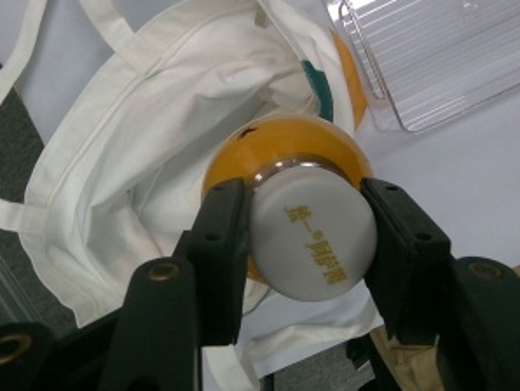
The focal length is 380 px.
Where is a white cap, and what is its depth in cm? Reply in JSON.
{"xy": [314, 233], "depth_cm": 8.9}
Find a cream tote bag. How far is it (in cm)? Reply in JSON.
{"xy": [229, 60], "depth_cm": 31.0}
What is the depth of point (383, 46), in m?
0.362
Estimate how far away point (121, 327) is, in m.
0.056
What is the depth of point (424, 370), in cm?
48.7
